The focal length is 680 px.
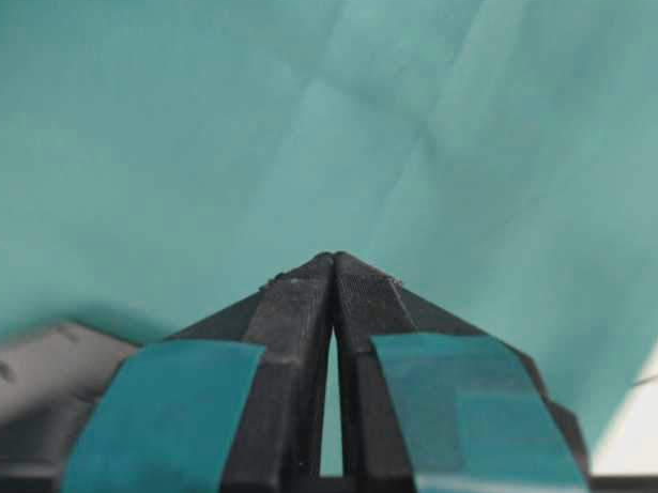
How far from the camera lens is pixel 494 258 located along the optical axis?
1.462 ft

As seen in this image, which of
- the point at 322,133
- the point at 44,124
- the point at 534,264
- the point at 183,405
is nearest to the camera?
the point at 183,405

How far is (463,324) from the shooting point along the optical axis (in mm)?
115

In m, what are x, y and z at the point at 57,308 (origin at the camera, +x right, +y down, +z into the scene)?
(-0.154, 0.035, 0.385)

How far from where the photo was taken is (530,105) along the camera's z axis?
431 millimetres

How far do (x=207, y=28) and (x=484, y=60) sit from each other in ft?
0.554

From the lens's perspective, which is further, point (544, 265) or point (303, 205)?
point (544, 265)

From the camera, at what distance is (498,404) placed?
0.290ft

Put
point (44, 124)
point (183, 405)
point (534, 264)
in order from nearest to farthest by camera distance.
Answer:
point (183, 405) < point (44, 124) < point (534, 264)

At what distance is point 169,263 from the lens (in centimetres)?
39.6

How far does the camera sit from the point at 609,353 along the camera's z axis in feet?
0.320

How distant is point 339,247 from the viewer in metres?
0.419

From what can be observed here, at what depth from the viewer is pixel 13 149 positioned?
365mm

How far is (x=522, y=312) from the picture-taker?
4.59 inches

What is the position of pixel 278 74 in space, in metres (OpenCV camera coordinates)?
(-0.029, -0.099, 0.391)

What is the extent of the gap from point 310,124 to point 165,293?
11.16 inches

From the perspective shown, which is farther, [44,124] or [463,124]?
[463,124]

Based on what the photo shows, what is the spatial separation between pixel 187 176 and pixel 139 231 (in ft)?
0.136

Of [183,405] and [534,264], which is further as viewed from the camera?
[534,264]

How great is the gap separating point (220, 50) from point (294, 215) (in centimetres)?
10.3

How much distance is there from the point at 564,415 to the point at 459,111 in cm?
35.0

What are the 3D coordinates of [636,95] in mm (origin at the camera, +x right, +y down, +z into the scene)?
(201, -99, 446)

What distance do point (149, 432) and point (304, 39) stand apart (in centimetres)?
33.9
